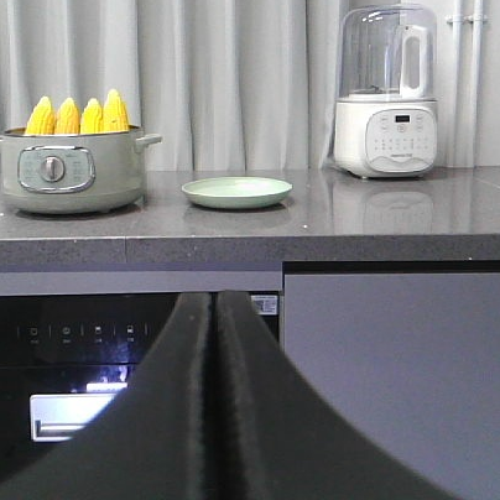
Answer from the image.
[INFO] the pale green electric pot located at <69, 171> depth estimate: 0.958m
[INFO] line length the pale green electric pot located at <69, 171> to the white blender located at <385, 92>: 0.724m
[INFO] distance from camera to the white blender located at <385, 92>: 1.335m
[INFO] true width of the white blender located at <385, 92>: 0.214m
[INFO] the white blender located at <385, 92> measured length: 0.360m
